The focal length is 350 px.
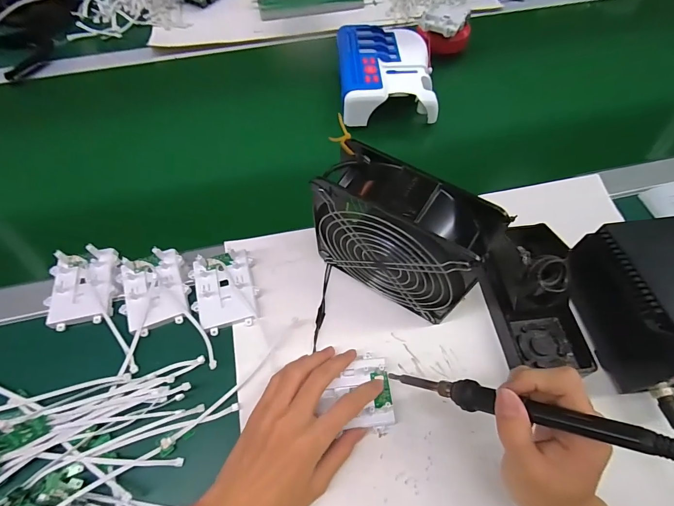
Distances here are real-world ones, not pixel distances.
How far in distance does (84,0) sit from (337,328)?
0.788 m

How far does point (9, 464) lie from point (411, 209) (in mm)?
399

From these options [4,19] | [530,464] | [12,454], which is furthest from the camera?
[4,19]

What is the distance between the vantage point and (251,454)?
0.898 ft

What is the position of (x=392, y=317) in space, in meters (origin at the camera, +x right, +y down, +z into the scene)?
(0.061, 0.071, 0.381)

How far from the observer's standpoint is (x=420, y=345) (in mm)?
363

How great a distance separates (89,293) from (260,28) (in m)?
0.533

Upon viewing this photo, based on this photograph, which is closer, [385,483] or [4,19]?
[385,483]

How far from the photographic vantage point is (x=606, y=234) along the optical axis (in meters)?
0.332

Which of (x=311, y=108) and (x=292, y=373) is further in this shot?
(x=311, y=108)

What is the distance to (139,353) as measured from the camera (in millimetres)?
356

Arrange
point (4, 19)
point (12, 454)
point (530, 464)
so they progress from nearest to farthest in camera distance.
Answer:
point (530, 464) → point (12, 454) → point (4, 19)

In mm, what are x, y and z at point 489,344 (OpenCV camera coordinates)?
(157, 94, 361)

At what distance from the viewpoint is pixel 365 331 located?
0.375 meters

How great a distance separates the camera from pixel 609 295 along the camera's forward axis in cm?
33.0

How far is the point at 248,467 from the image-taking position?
269 millimetres

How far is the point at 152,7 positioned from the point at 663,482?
0.988 metres

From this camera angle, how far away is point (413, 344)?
364mm

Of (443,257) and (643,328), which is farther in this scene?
(643,328)

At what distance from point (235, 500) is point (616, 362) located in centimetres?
35.3

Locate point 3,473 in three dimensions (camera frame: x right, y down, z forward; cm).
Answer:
(-28.3, 18.7, 29.9)

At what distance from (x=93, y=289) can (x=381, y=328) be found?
0.312 metres

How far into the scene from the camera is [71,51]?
62.1 cm
